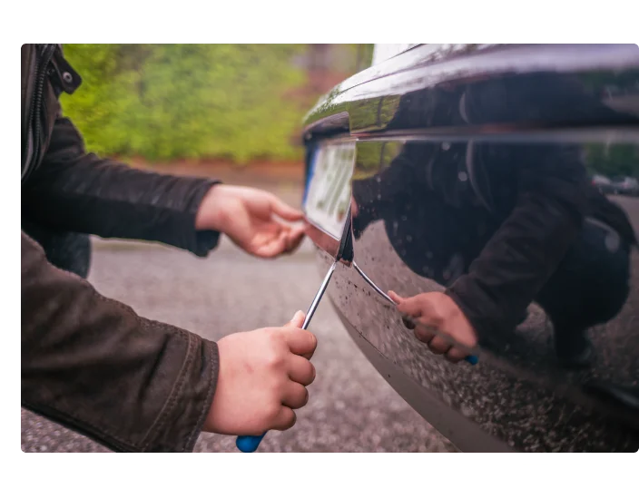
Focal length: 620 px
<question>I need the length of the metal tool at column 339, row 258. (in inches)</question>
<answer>9.9 inches</answer>
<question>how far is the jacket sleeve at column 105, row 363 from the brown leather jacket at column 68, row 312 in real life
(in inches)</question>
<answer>2.1 inches</answer>
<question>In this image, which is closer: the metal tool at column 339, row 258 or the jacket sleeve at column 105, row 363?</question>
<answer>the jacket sleeve</answer>
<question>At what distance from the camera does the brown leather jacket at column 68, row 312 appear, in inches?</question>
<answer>20.1 inches</answer>
